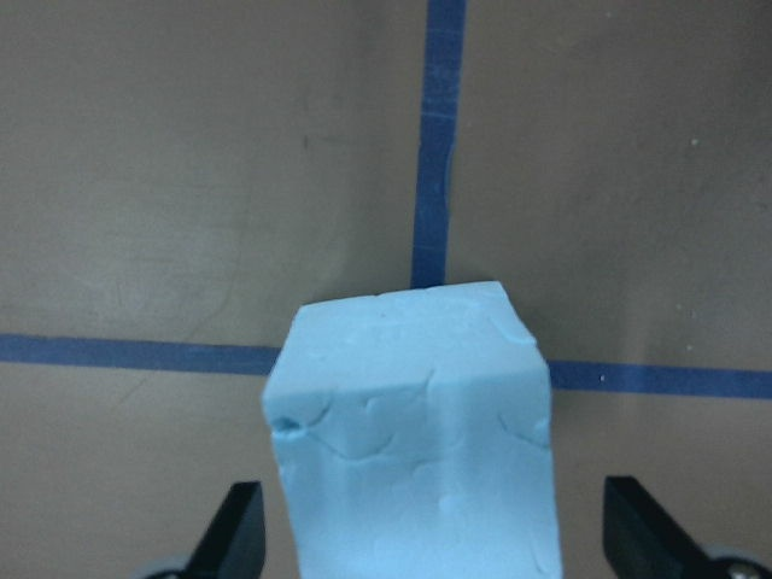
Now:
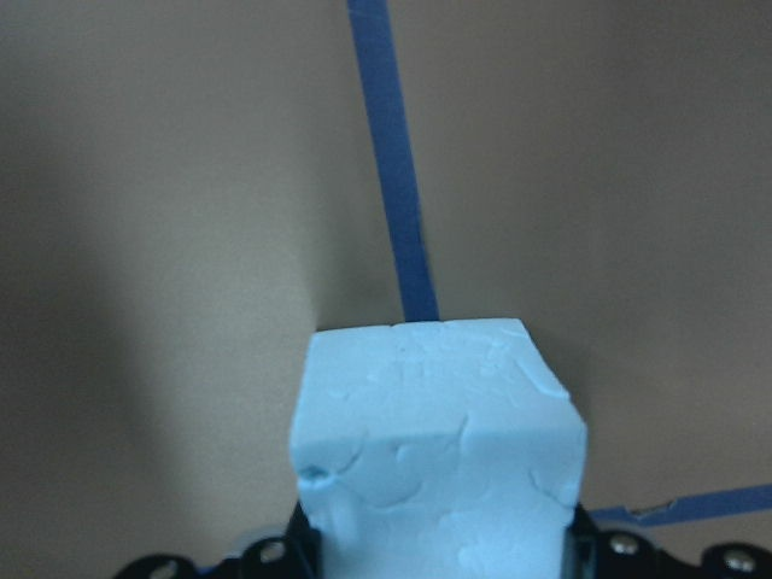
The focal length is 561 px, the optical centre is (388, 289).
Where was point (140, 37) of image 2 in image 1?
out of view
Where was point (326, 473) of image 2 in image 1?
moved
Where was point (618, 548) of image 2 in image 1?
on the gripper
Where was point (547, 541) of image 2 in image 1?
moved
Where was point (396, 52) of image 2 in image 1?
out of view
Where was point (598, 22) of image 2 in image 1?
out of view
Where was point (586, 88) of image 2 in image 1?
out of view
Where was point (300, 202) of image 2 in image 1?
out of view
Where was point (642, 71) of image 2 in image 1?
out of view
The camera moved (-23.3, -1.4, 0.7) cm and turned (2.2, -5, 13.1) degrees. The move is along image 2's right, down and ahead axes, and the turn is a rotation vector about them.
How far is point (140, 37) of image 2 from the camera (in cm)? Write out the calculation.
In image 1: out of view, so can't triangulate
Depth ≈ 14.7 cm
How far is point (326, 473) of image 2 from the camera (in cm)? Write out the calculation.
In image 1: it moved, so can't triangulate
Depth ≈ 10.8 cm
